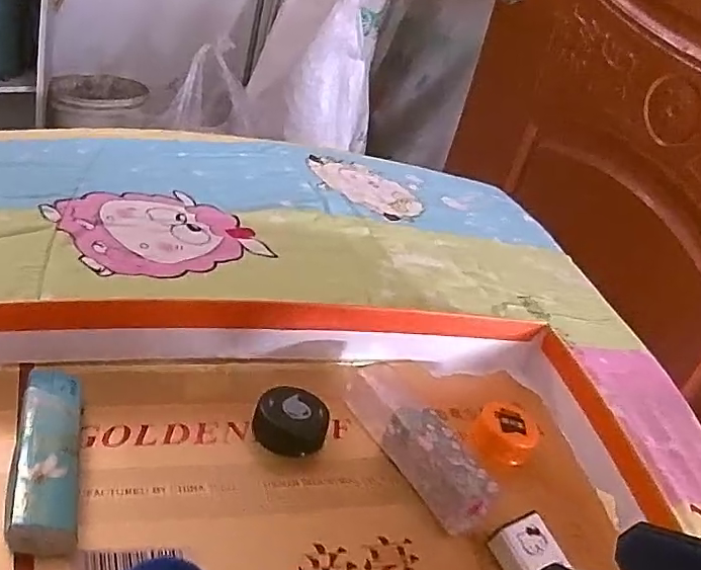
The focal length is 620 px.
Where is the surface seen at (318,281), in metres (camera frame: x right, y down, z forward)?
(-0.018, -0.002, 0.354)

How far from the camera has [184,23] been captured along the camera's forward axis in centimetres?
180.1

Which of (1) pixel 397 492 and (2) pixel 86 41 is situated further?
(2) pixel 86 41

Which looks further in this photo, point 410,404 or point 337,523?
point 410,404

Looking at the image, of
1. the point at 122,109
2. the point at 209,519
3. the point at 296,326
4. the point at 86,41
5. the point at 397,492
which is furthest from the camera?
the point at 86,41

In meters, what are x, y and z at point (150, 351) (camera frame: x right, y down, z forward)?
(-0.083, 0.027, 0.247)

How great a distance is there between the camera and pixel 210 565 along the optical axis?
0.18 metres

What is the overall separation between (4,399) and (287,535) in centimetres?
12.1

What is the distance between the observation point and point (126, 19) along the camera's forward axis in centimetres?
171.5

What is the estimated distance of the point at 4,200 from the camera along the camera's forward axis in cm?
34.5

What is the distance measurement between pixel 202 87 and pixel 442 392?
1045mm

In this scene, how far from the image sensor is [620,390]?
1.244ft

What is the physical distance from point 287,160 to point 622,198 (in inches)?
19.38

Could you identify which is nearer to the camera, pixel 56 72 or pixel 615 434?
pixel 615 434

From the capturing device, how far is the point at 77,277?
29.4 centimetres

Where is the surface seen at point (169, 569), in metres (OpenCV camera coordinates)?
(-0.050, 0.081, 0.158)

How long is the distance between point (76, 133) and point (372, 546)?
40.9cm

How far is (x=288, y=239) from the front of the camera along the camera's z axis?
387 millimetres

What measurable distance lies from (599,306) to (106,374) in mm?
388

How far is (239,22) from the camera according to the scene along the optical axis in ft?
6.14

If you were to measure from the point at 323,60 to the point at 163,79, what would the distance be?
754 millimetres

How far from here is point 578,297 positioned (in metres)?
0.47

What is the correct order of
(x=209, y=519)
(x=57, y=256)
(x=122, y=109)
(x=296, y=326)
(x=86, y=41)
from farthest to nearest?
1. (x=86, y=41)
2. (x=122, y=109)
3. (x=57, y=256)
4. (x=296, y=326)
5. (x=209, y=519)
